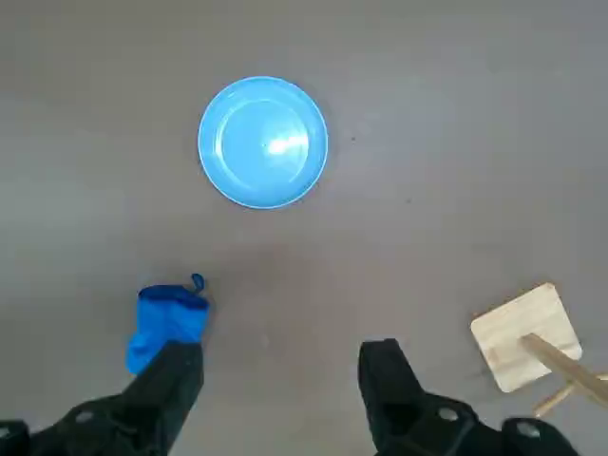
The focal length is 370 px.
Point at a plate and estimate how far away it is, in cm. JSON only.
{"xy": [263, 143], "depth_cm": 57.5}
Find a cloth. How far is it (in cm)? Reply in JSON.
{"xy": [165, 318], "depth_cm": 59.0}
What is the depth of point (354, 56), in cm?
56.3
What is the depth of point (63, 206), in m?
0.591
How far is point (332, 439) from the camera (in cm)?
68.1
